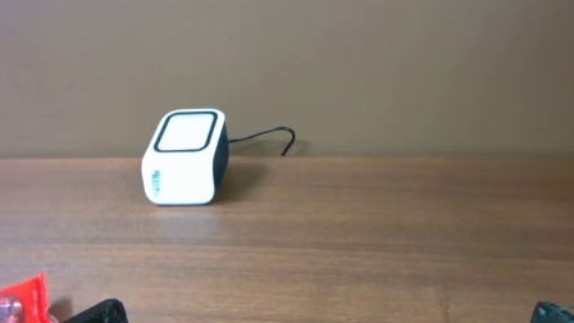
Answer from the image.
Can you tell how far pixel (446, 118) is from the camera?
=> 59.2 cm
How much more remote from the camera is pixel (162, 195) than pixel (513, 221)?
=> 9.1 cm
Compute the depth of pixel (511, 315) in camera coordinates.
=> 31.8 cm
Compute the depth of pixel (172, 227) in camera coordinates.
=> 49.0 cm
